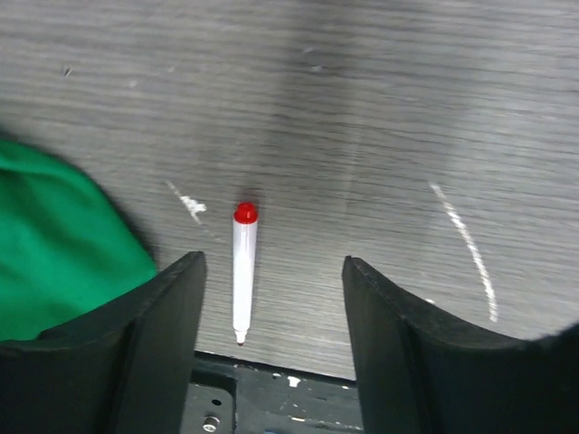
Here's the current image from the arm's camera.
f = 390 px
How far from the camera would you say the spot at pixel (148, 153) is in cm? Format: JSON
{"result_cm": 15.5}

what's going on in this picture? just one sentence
a gripper with two black fingers is over a worn grey wooden surface, with a thin white pen-like stick with red ends lying on it and some green cloth off to the left.

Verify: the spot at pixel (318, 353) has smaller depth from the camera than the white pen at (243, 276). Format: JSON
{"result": false}

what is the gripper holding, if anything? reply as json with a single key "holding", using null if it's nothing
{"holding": null}

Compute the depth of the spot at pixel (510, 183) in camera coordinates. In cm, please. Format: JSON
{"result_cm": 14.2}

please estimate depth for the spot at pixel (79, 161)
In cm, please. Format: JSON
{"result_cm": 16.1}

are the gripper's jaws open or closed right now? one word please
open

